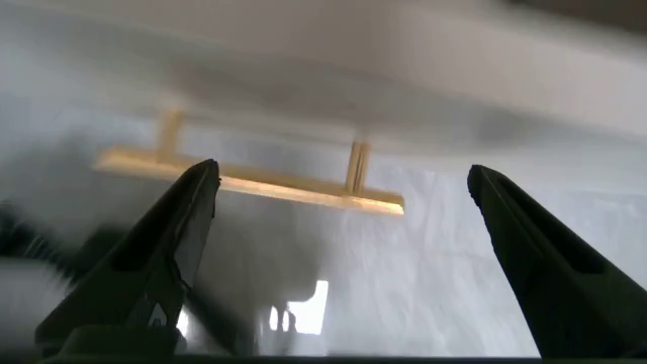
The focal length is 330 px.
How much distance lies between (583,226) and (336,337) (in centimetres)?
52.8

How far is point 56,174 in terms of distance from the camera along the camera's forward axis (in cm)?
52.4

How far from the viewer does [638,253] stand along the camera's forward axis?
66.9 cm

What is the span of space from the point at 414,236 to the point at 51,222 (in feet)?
2.00

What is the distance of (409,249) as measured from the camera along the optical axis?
0.60 meters

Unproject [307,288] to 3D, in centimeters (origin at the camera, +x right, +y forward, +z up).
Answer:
(-2.4, 58.8, -19.2)

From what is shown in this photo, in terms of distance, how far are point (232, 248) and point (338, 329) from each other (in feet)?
0.79

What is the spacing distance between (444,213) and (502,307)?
229mm

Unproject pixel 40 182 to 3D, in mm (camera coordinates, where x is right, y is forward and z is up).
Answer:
(-445, 522, -3)

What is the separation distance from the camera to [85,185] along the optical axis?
20.81 inches

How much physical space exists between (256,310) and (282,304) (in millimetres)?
47

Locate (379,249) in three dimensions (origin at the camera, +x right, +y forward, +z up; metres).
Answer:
(0.105, 0.591, -0.123)

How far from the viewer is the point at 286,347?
1.970ft

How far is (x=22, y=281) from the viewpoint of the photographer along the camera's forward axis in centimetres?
52.8

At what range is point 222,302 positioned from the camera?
1.903ft

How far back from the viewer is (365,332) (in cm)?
60.1

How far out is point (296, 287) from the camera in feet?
1.92

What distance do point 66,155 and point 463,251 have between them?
0.70 m
